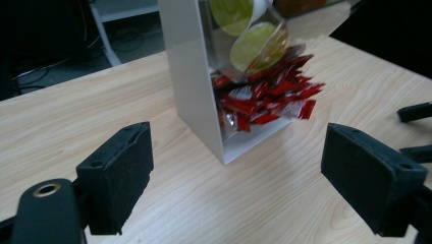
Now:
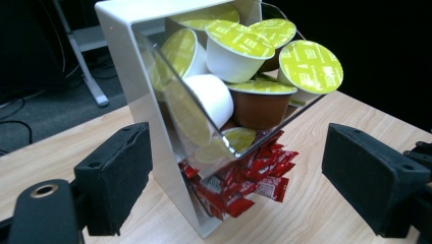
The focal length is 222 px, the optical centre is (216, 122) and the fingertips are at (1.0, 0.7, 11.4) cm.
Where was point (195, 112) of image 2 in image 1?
out of view
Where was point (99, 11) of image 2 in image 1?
out of view
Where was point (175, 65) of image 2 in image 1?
out of view
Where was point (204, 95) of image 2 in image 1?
out of view
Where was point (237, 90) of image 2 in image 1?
out of view
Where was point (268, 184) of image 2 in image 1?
[295, 105]
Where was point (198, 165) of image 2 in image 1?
[232, 71]
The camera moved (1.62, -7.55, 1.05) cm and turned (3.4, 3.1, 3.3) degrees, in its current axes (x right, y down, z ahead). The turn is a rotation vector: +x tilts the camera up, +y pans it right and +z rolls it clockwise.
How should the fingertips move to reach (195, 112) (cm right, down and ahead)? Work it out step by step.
Match in image 1: out of view, so can't triangulate
Depth by eye ≈ 14.2 cm
Right of the camera = (x - centre x) × depth / focal length = (195 - 216) × 14.2 / 222 = -1.3 cm
Down from the camera = (y - centre y) × depth / focal length = (112 - 122) × 14.2 / 222 = -0.6 cm
From the fingertips = (right, down, depth) - fingertips = (-1.3, -0.6, 14.2) - (1.0, 0.7, 11.4) = (-2.3, -1.3, 2.8) cm
Is that point where the fingertips would close? no
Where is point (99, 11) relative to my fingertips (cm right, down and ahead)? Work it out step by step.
Match in image 1: out of view, so can't triangulate
Depth by eye ≈ 18.1 cm
Right of the camera = (x - centre x) × depth / focal length = (99 - 216) × 18.1 / 222 = -9.5 cm
Down from the camera = (y - centre y) × depth / focal length = (11 - 122) × 18.1 / 222 = -9.1 cm
From the fingertips = (right, down, depth) - fingertips = (-9.5, -9.1, 18.1) - (1.0, 0.7, 11.4) = (-10.5, -9.8, 6.7) cm
Is that point where the fingertips would close? no
